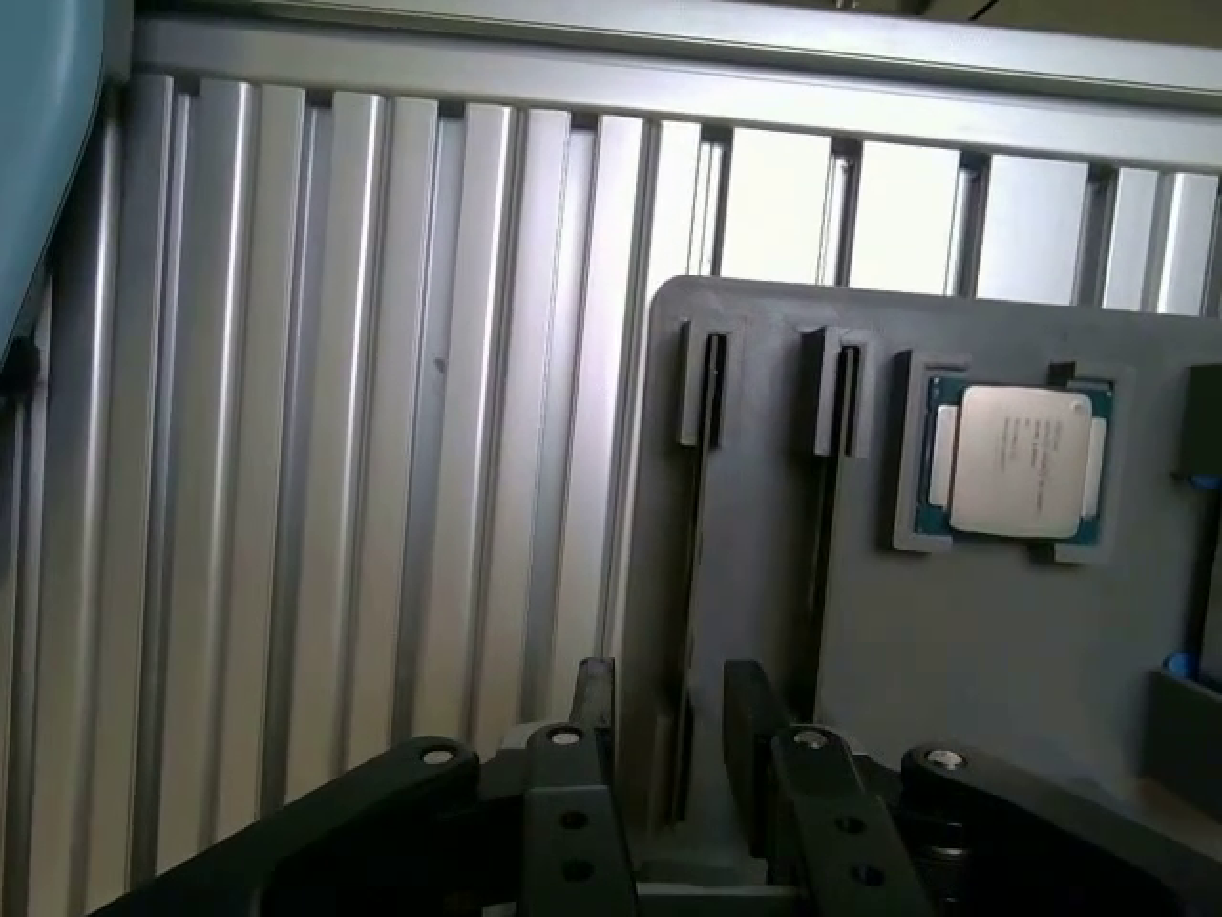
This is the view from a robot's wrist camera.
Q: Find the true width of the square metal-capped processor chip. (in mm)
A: roughly 38 mm
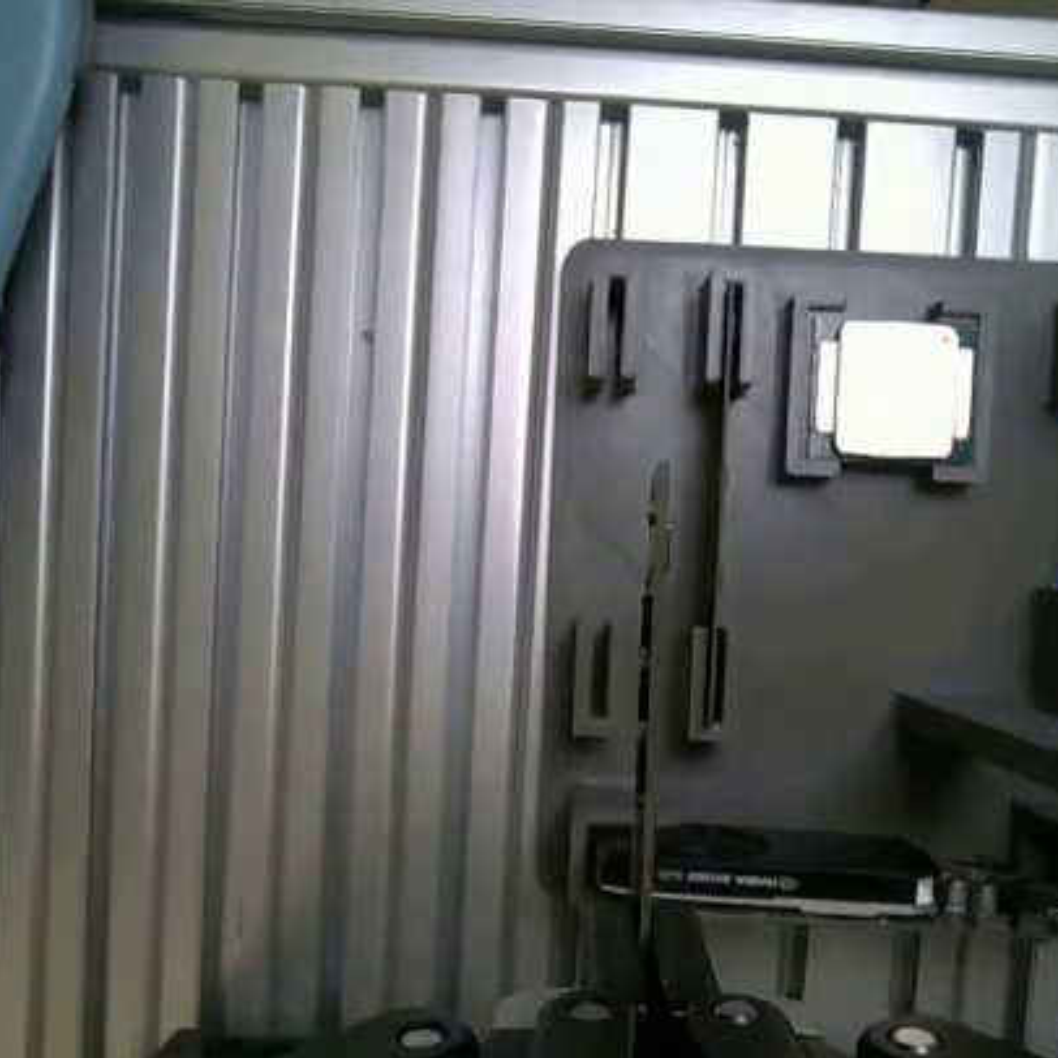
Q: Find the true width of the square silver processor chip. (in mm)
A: roughly 50 mm
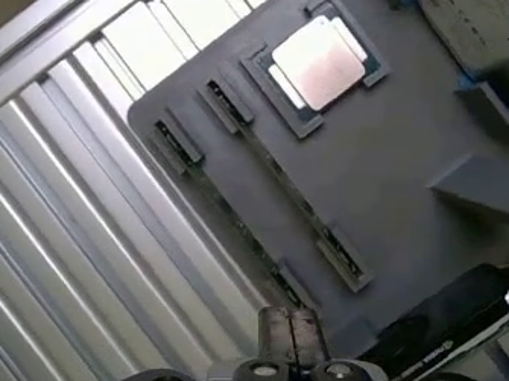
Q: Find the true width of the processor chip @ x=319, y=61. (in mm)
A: roughly 50 mm
